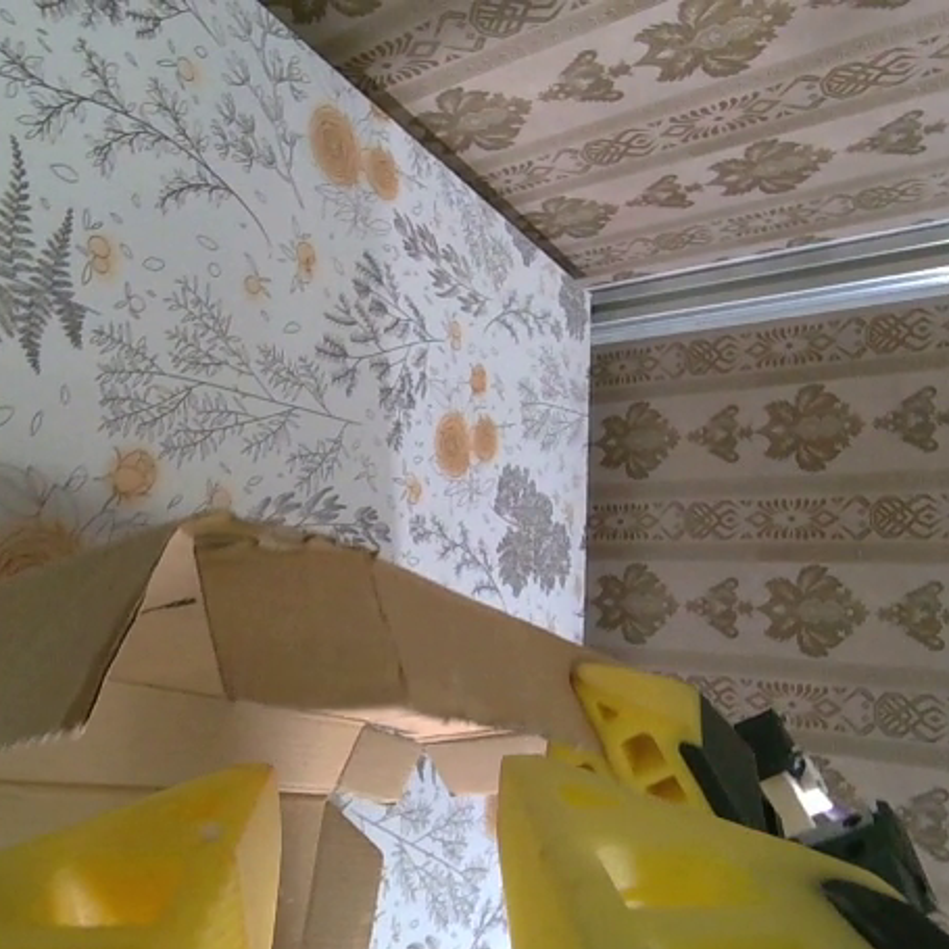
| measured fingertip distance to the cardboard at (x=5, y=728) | 7.4 centimetres |
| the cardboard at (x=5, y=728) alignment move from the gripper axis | 6.3 centimetres left; 2.0 centimetres down |
